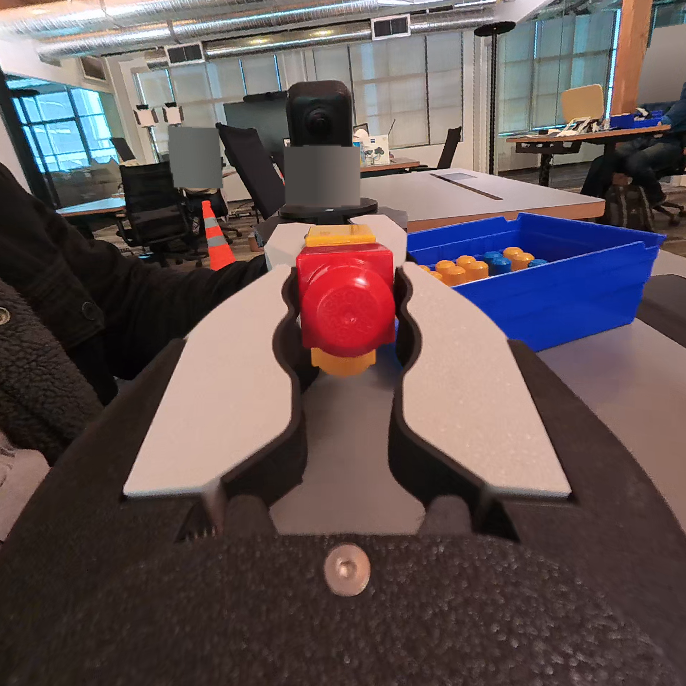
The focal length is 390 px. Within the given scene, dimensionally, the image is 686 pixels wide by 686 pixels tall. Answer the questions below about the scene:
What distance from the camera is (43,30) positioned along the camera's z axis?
4.19 meters

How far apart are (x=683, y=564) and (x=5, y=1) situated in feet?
22.24

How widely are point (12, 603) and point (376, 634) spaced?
0.05 meters

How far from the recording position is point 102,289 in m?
0.38

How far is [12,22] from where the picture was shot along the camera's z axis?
4.05 meters

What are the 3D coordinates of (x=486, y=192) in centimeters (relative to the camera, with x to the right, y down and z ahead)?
(39.4, -41.9, 101.5)

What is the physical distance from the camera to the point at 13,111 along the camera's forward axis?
0.62 metres

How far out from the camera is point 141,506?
0.212ft

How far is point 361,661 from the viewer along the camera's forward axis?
47 mm

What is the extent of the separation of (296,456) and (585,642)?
0.05m

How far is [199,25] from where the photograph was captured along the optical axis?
4.46 meters

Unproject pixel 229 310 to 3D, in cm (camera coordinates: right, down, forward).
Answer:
(-2.9, -1.0, 10.3)

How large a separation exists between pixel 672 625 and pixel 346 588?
0.132 feet

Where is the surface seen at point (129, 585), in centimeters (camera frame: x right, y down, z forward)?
(-2.6, 2.9, 5.3)

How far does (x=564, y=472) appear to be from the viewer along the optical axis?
6.8 cm

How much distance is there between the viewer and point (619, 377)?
0.36 m
